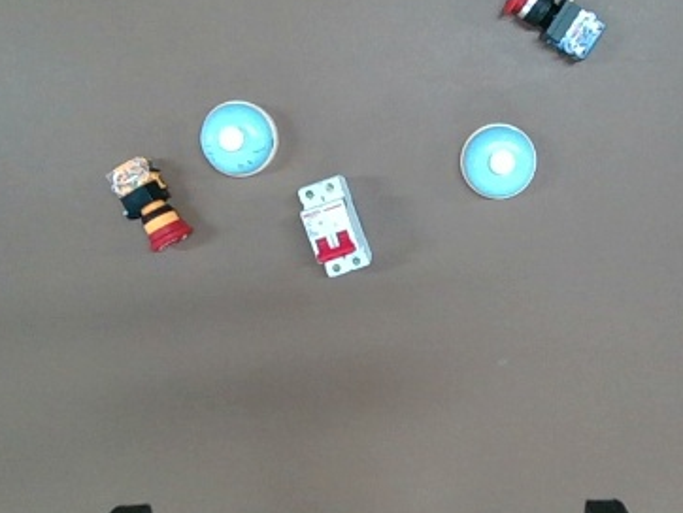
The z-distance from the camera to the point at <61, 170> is 0.665 m.
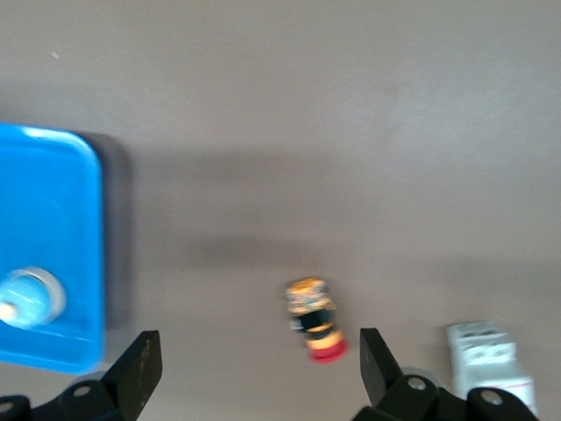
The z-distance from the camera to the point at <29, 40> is 0.332 m.
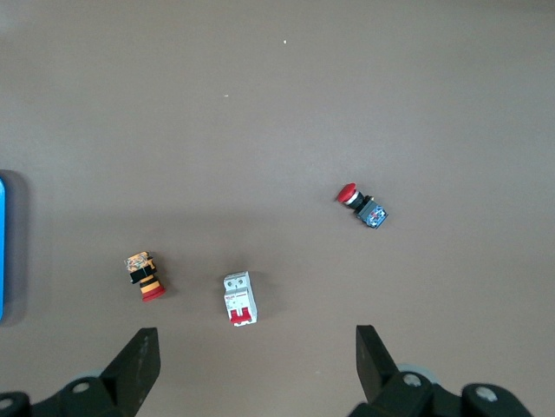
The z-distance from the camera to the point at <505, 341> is 0.583 m.
